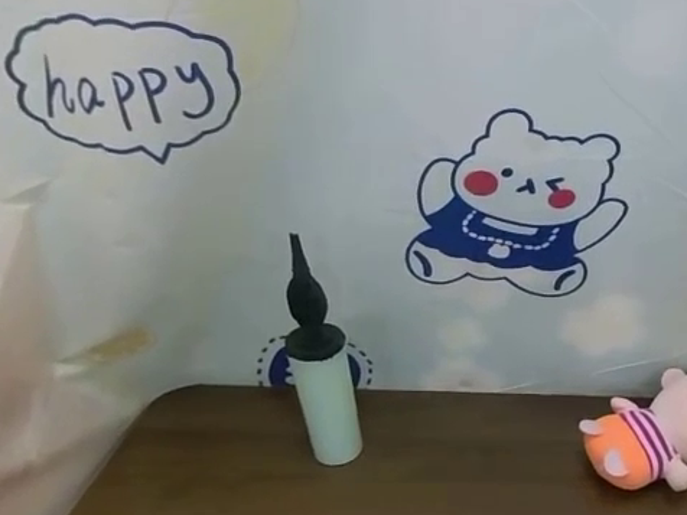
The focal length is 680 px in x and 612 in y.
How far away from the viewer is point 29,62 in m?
0.608

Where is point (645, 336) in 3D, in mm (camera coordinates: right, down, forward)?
(309, 90, 659)

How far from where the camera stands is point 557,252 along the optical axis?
62.5 centimetres

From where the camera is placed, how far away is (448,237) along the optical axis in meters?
0.645

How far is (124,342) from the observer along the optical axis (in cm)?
79.5

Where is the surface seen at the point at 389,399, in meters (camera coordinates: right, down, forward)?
(0.050, 0.181, 0.796)

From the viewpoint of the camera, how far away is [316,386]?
0.668 meters

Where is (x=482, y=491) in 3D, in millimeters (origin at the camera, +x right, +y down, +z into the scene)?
(131, 259, 656)

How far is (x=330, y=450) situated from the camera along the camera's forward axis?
707 mm

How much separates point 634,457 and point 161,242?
0.494 meters

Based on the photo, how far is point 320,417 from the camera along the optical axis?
0.686 m

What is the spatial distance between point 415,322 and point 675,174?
1.045 feet

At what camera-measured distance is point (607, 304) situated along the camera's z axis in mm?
647

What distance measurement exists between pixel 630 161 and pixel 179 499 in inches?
22.14

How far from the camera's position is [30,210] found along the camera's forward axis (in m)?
0.678

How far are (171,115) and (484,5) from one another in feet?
0.806
